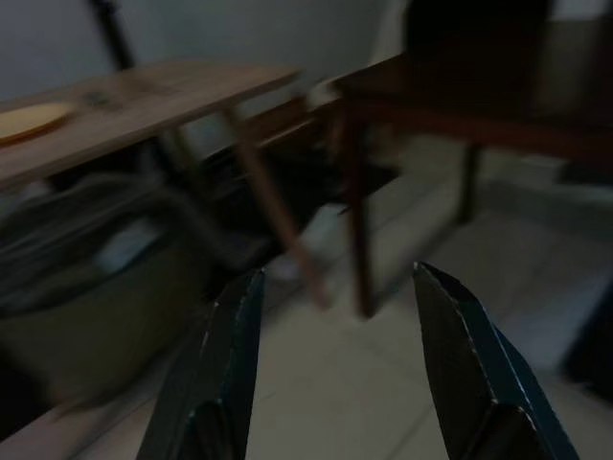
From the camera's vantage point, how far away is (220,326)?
3.16 inches

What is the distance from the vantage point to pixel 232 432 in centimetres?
7.1

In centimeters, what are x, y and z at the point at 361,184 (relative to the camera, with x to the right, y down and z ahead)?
(11.2, -9.6, 84.0)

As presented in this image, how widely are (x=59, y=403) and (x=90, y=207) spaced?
0.47m

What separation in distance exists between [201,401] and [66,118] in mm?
834

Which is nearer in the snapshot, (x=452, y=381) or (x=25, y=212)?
(x=452, y=381)

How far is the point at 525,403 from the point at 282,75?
79.2 cm

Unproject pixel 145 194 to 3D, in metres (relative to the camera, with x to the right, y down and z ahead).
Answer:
(-0.411, -0.088, 0.975)

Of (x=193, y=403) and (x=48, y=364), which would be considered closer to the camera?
(x=193, y=403)

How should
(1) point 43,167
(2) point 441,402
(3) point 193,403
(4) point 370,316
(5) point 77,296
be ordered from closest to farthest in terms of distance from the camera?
(3) point 193,403, (2) point 441,402, (1) point 43,167, (5) point 77,296, (4) point 370,316

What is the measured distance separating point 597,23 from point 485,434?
3.445 ft

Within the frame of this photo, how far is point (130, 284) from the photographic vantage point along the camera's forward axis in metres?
0.83

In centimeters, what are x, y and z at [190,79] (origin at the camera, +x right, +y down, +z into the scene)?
(-26.1, -32.9, 85.2)

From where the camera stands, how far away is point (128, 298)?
33.04 inches

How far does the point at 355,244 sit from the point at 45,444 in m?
0.85

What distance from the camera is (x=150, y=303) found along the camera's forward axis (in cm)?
88.0

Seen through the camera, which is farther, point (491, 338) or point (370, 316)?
point (370, 316)

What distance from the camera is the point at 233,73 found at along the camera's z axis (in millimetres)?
838

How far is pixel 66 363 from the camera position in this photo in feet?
2.76

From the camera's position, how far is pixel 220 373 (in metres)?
0.07

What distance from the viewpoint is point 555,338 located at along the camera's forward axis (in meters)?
0.90

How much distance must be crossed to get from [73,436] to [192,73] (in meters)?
0.88

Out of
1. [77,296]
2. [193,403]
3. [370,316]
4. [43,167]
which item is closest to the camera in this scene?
[193,403]
